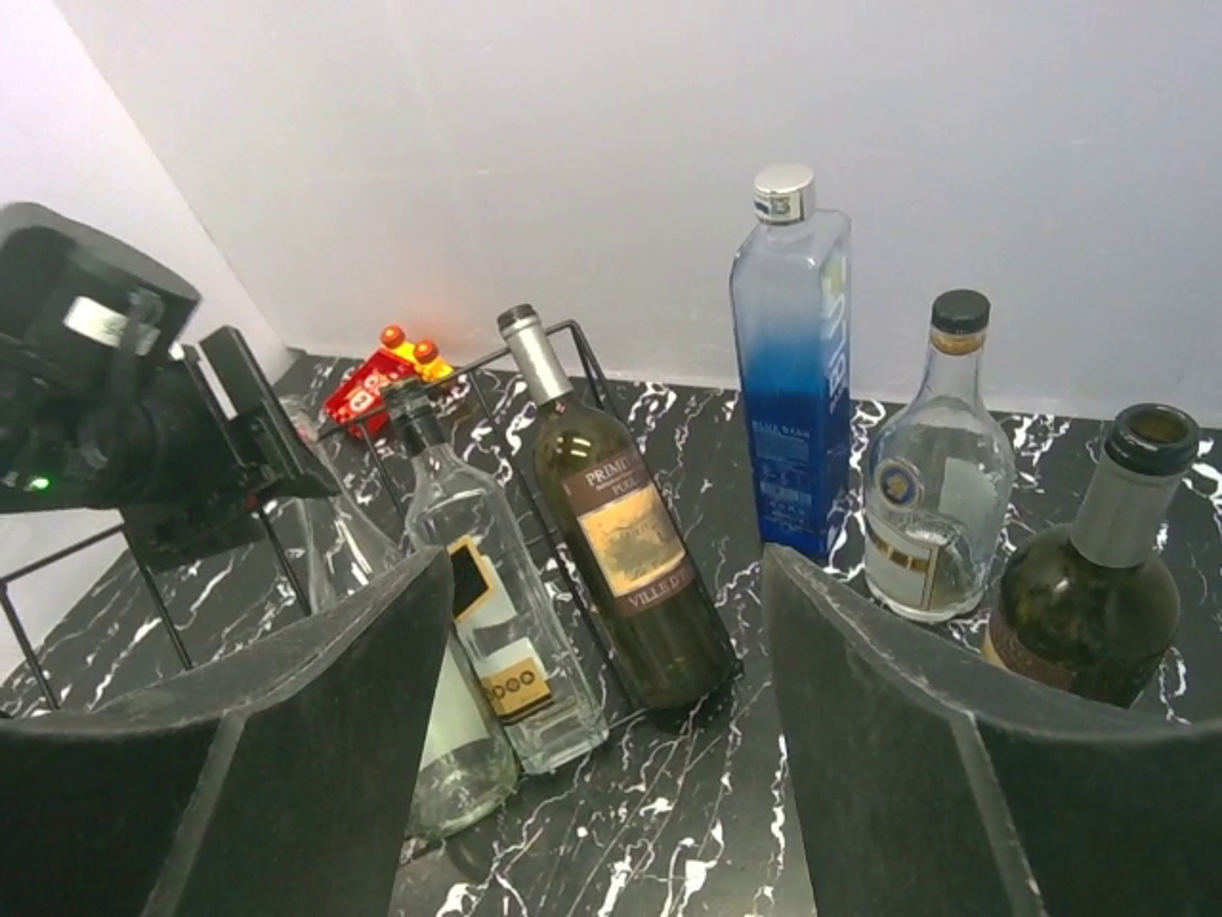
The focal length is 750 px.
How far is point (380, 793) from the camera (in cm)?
10.6
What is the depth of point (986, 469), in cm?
45.1
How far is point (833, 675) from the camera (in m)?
0.103
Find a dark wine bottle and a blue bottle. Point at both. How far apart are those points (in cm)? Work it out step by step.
Dark wine bottle: at (663, 629), depth ≈ 49.8 cm
Blue bottle: at (791, 266), depth ≈ 42.9 cm
Difference in the image plane ≈ 23.3 cm
Depth difference = 49.8 - 42.9 = 6.9 cm
Straight-line distance = √(difference in the image plane² + depth difference²) = √(23.3² + 6.9²) = 24.3 cm
